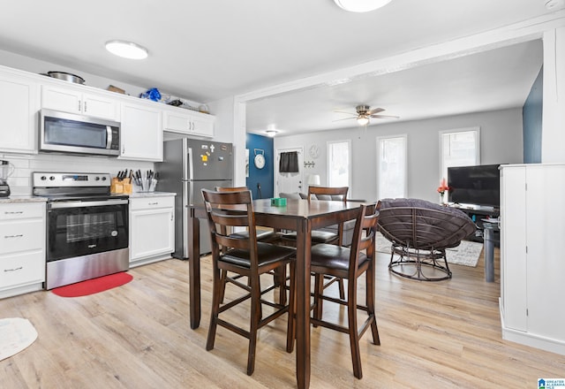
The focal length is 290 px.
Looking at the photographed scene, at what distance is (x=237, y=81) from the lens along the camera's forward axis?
12.8ft

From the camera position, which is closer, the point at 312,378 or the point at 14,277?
the point at 312,378

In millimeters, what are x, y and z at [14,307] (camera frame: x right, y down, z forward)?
(-2287, 961, 2492)

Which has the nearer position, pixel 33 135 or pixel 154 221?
pixel 33 135

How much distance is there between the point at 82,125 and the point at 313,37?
8.78ft

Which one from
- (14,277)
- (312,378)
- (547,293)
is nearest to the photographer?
(312,378)

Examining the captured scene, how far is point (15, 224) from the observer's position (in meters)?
2.70

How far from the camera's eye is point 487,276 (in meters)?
3.13

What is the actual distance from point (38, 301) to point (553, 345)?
398cm

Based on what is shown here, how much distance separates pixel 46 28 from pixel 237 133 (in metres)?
2.44

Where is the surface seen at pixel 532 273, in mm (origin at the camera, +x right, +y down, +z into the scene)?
(1675, 529, 1954)

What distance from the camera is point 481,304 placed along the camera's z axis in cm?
256

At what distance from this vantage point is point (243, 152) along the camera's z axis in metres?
4.60

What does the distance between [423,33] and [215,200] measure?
7.96 feet

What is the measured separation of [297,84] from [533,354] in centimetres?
342

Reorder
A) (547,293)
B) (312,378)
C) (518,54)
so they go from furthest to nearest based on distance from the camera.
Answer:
(518,54) > (547,293) > (312,378)

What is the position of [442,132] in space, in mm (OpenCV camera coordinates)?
(3398, -1320, 6191)

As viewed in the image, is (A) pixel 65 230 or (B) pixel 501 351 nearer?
(B) pixel 501 351

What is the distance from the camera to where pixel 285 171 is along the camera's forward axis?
8.70m

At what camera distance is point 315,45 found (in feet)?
9.48

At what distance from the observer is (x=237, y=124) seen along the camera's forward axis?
14.8 feet

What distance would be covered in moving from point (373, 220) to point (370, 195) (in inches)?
229

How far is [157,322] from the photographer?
2232 millimetres
